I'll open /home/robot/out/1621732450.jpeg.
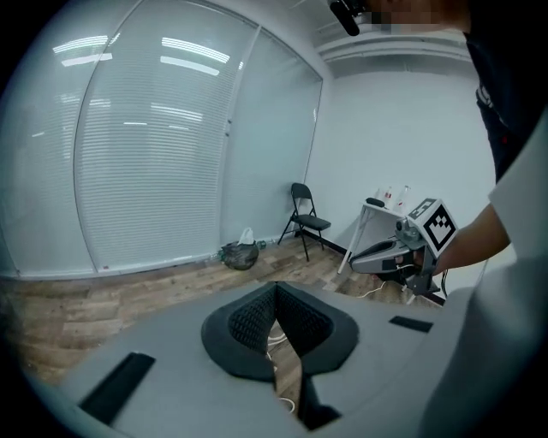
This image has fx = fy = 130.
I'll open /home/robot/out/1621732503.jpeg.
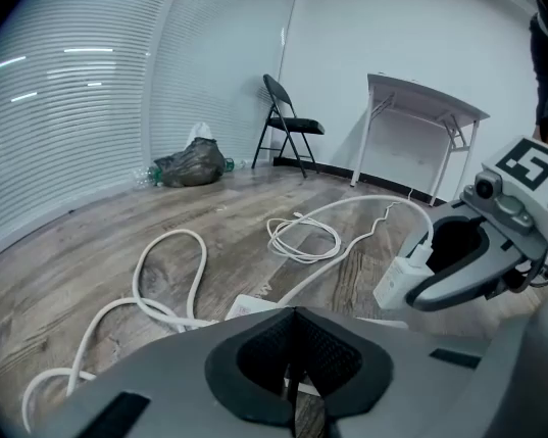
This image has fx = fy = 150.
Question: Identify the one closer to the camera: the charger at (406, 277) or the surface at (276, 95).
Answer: the charger at (406, 277)

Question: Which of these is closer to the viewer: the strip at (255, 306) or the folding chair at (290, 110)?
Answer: the strip

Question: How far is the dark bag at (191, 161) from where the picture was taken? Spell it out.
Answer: sixty-three centimetres

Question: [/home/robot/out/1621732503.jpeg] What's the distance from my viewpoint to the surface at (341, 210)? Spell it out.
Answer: fifty-three centimetres

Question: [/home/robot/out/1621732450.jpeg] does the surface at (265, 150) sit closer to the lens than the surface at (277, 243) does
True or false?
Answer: true

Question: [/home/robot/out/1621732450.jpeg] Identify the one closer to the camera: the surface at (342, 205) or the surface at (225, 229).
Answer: the surface at (225, 229)

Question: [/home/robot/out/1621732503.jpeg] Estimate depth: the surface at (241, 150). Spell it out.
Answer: one hundred twenty-one centimetres

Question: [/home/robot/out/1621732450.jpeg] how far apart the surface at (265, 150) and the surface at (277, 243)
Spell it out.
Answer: one hundred ten centimetres

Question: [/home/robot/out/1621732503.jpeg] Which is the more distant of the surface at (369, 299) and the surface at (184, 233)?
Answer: the surface at (184, 233)

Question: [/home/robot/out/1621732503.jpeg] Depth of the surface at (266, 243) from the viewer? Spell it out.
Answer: thirty centimetres

